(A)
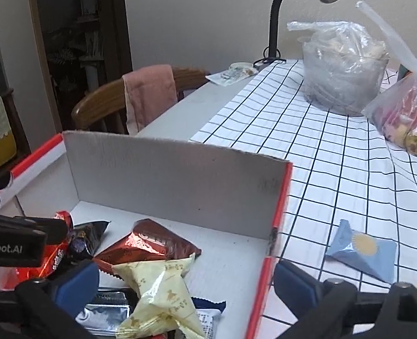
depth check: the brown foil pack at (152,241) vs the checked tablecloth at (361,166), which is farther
It's the checked tablecloth.
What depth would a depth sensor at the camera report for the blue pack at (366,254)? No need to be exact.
Its depth is about 30 centimetres.
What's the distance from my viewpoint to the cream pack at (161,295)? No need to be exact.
About 20 centimetres.
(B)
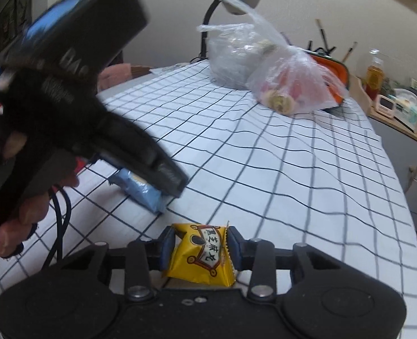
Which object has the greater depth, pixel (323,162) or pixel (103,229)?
pixel (323,162)
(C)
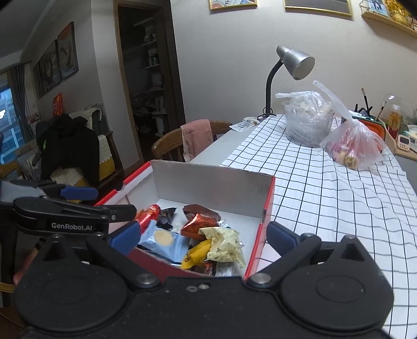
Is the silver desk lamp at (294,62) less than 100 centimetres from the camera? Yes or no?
yes
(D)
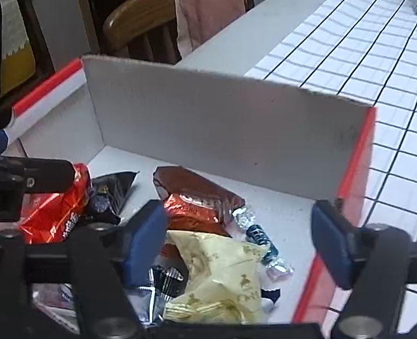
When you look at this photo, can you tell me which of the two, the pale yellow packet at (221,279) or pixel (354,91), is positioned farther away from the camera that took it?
Pixel (354,91) is further away.
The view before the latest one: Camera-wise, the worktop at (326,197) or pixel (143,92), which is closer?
The worktop at (326,197) is nearer the lens.
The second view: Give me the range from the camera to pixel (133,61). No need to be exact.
It's 111 centimetres away.
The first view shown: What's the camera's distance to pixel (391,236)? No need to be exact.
About 34 centimetres from the camera.
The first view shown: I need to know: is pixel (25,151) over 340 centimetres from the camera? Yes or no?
no
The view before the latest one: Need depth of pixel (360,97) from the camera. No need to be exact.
It's 73 centimetres away.
